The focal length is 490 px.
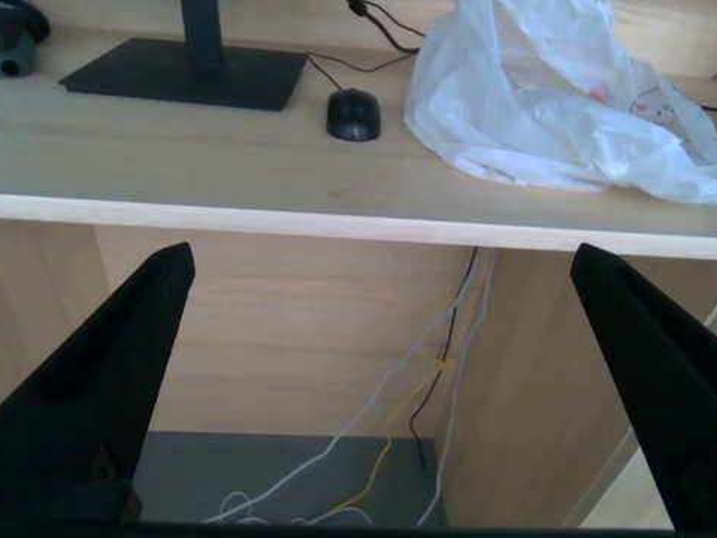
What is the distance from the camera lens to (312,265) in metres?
0.97

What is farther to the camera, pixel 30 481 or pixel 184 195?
pixel 184 195

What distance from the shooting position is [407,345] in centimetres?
110.9

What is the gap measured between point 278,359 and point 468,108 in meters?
0.82

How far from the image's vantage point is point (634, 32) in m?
0.77

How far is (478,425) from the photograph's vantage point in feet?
3.22

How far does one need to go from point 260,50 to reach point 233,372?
29.58 inches

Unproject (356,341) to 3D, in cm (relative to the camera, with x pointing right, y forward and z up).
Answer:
(-0.6, 109.7, -16.2)

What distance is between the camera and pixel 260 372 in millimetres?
1149

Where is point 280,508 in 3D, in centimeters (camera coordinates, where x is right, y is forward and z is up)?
(-18.3, 113.2, -55.8)

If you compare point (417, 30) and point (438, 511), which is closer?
point (417, 30)

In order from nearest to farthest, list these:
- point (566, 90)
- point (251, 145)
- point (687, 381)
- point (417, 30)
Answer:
point (687, 381), point (251, 145), point (566, 90), point (417, 30)

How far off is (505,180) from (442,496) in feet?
3.23

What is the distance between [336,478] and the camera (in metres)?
1.19

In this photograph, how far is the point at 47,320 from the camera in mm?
779

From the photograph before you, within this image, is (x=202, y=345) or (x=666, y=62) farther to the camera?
(x=202, y=345)

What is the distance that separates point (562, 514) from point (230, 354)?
0.73 metres

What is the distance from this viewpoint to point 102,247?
925mm

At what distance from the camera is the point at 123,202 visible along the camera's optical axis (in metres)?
0.33

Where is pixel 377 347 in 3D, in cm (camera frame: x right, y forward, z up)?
(4.1, 111.1, -17.8)

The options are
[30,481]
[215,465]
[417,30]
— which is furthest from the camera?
[215,465]

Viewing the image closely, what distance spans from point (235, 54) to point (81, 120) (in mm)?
234

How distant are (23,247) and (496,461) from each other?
0.84 m
